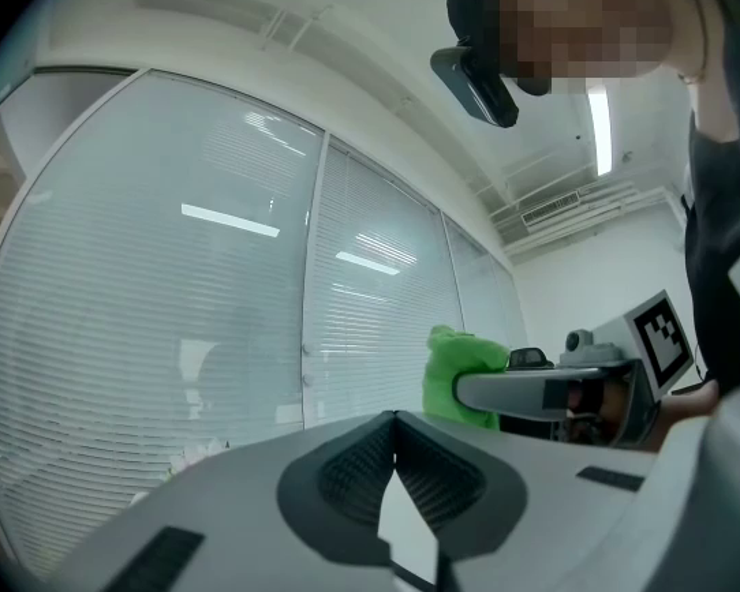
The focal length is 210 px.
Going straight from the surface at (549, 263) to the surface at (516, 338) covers 1354 millimetres.
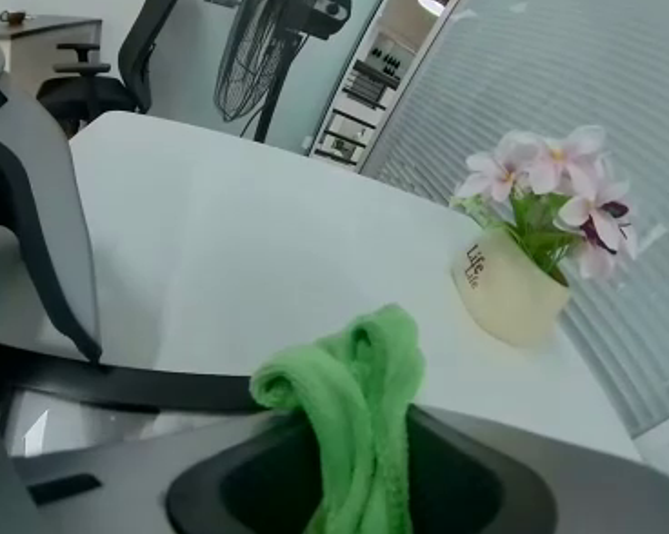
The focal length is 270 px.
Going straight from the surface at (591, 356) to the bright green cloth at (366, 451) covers 434 millimetres.
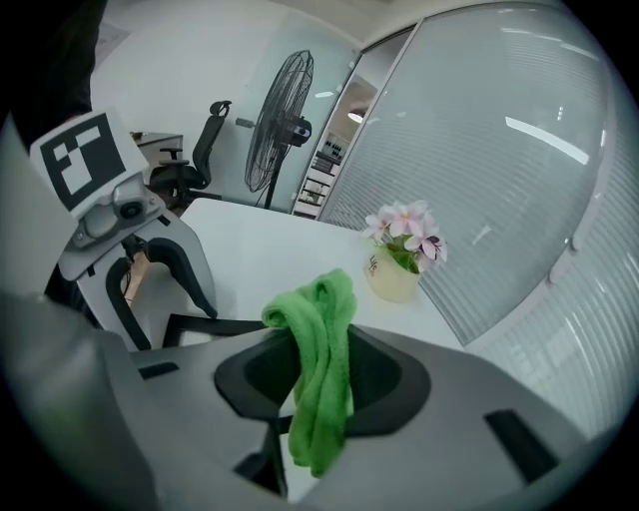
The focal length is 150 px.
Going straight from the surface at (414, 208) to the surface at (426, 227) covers 35 millimetres.
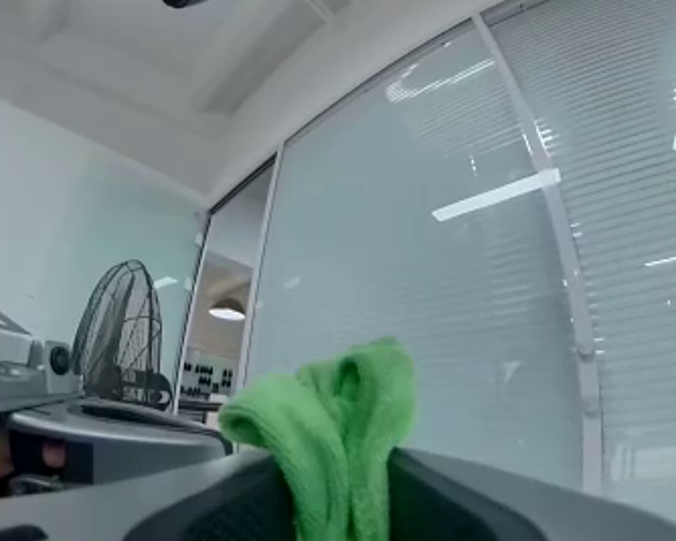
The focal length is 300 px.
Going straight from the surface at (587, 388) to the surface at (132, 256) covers 2066 millimetres.
